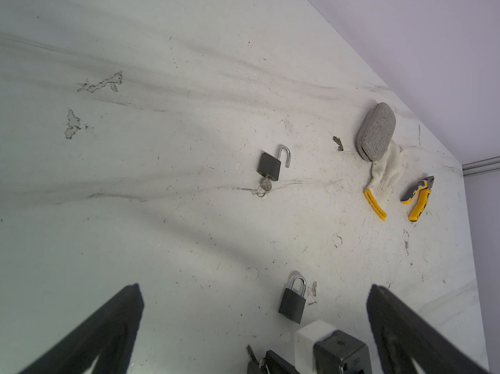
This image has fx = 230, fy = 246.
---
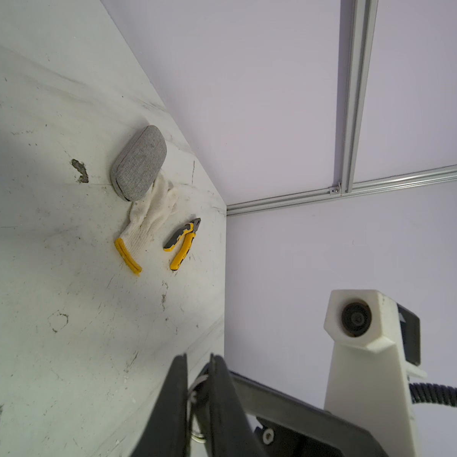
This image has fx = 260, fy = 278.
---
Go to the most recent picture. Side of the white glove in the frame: left.
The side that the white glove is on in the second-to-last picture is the right.
